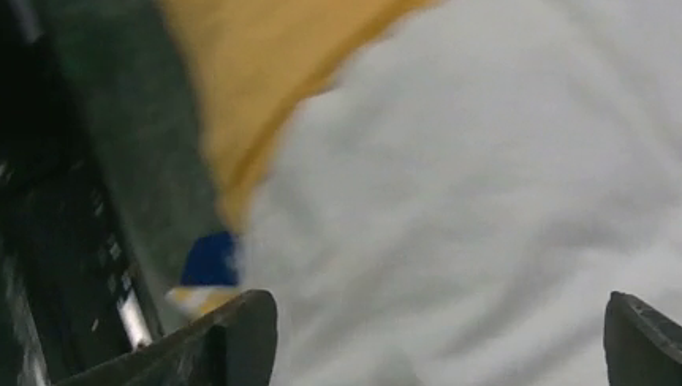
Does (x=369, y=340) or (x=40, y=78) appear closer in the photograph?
(x=369, y=340)

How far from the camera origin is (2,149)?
491mm

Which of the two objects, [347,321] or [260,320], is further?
[347,321]

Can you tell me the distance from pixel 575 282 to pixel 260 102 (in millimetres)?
116

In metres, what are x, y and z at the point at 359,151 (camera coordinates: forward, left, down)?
(0.208, -0.006, -0.012)

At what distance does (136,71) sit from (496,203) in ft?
1.283

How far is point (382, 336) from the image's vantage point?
19.1cm

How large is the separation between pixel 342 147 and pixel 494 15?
6.0cm

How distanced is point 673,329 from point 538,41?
4.40 inches

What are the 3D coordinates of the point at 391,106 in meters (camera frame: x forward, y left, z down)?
(0.204, -0.016, -0.025)

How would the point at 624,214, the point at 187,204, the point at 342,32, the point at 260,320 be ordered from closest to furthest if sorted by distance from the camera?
the point at 260,320, the point at 624,214, the point at 342,32, the point at 187,204

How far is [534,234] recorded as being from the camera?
0.577 feet

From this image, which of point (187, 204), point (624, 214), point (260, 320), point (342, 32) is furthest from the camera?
point (187, 204)

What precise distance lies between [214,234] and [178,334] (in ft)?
1.087

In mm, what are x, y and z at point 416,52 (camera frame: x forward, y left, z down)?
(203, -23, -41)

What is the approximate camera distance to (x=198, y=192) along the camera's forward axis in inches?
18.35

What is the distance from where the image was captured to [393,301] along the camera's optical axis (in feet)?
0.628

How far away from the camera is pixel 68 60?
0.529 metres

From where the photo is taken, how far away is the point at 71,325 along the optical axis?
43.5 centimetres

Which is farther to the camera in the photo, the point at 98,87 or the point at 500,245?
the point at 98,87

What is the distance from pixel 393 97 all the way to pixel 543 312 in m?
0.077

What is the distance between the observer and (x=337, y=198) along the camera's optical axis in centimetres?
21.0

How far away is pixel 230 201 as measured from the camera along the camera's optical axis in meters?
0.251
